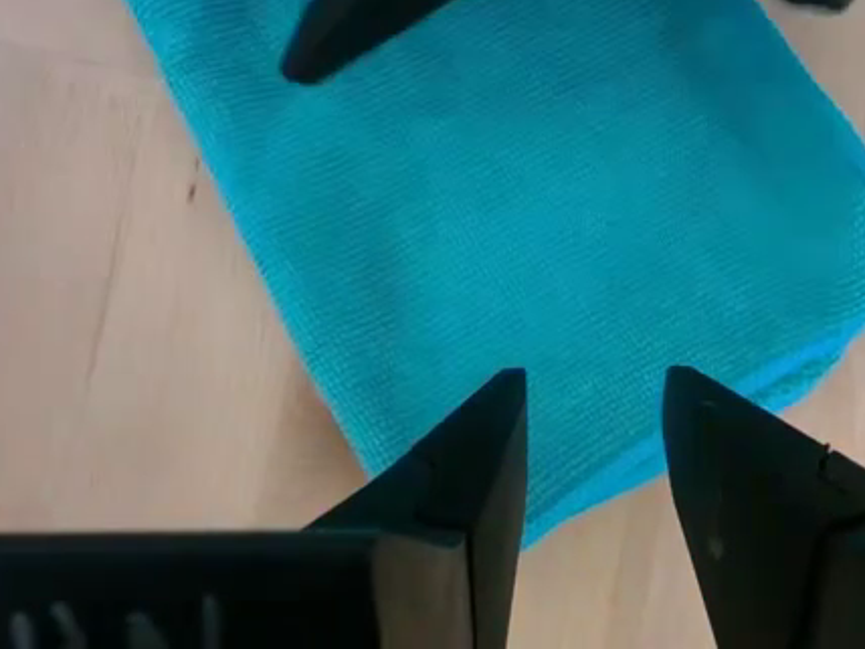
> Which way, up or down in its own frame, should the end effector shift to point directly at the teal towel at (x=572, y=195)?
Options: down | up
up
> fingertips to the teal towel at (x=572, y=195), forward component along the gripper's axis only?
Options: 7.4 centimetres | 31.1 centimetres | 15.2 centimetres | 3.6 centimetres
7.4 centimetres
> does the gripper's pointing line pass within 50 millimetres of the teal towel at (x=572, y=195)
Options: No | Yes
Yes
